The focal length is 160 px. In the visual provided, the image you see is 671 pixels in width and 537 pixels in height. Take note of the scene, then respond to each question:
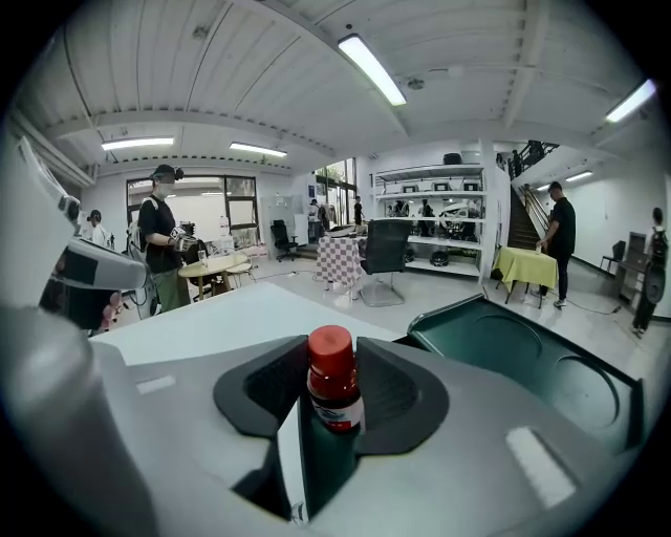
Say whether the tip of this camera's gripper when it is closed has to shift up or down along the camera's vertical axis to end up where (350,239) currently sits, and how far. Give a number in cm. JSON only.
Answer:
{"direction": "up", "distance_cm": 32.8}

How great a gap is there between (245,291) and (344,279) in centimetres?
162.7

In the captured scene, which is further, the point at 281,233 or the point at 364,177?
the point at 364,177

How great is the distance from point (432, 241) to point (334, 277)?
1812 millimetres

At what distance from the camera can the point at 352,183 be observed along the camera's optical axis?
5.450 meters

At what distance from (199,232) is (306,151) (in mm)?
3620

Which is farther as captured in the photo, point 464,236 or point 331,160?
point 331,160

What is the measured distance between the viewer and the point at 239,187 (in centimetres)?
411.7

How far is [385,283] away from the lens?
2412 mm

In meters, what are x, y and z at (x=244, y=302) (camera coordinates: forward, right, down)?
(0.383, -0.237, 0.103)

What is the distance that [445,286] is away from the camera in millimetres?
2131

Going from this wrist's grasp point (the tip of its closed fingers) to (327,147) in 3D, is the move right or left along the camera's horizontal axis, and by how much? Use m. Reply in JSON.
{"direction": "left", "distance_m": 0.162}

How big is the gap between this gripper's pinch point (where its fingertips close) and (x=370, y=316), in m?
1.674

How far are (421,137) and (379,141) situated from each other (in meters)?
0.949

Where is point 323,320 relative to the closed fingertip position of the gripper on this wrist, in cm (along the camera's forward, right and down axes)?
(21.5, -1.6, 6.6)

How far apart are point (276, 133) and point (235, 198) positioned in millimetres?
2508

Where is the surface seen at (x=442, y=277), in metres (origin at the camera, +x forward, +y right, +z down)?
(2.473, 1.903, 0.243)

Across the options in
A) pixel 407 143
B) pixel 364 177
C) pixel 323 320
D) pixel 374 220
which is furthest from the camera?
pixel 364 177

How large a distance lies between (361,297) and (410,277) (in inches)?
44.43

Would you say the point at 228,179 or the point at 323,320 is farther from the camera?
the point at 228,179

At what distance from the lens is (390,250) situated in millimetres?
1681

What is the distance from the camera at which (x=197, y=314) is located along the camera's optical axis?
317 millimetres

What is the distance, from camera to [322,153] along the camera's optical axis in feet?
11.318

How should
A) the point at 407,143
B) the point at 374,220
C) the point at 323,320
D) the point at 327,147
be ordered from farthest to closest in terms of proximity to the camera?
1. the point at 327,147
2. the point at 407,143
3. the point at 374,220
4. the point at 323,320

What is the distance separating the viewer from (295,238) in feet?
15.662

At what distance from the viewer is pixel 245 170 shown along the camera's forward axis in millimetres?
4074

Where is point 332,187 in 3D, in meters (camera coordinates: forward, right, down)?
(5.110, -0.052, -2.601)
